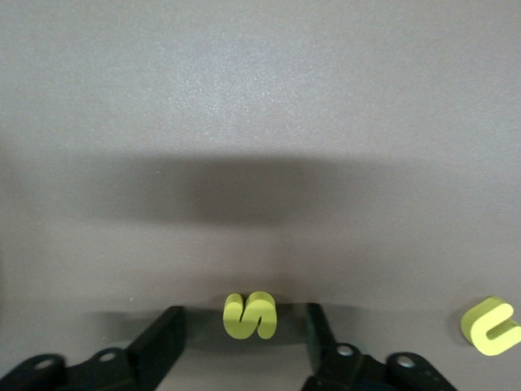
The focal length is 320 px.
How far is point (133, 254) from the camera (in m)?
0.14
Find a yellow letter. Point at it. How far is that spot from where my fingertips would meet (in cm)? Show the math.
Where the fingertips would meet: pixel (243, 318), depth ≈ 16.4 cm
Yellow letter: pixel (259, 314), depth ≈ 14.1 cm
Ahead = object depth - fingertip depth = 14.1 - 16.4 = -2.3 cm
Right of the fingertips ≈ 0.9 cm
Down from the fingertips ≈ -1.1 cm
Distance = √(ahead² + right² + down²) = √((-2.3)² + 0.9² + (-1.1)²) = 2.7 cm
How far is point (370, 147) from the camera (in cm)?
13.6
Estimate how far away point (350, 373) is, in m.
0.10
